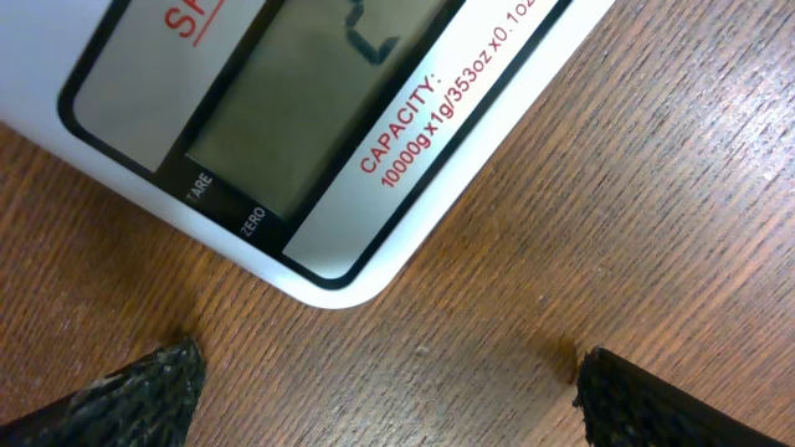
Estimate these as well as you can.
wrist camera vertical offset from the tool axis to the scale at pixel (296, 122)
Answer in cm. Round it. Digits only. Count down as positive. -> -6
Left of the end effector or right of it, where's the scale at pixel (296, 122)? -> left
